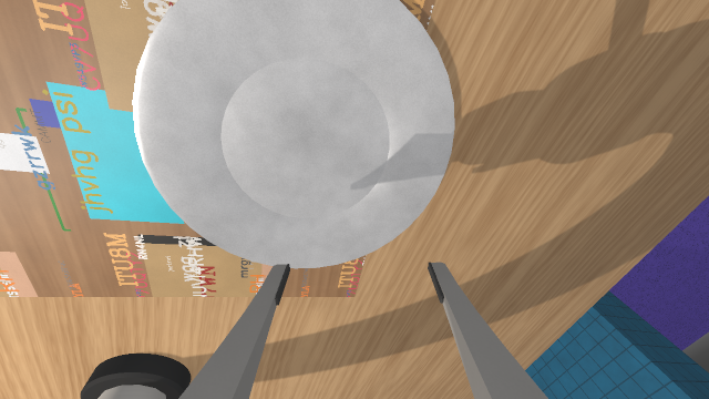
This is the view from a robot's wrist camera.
fingertip approach offset of the plate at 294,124 (millimetres): 65
distance from fingertips to point 287,204 (millimetres): 87
the plate lateral displacement relative to the gripper (millimetres): 42 to the left
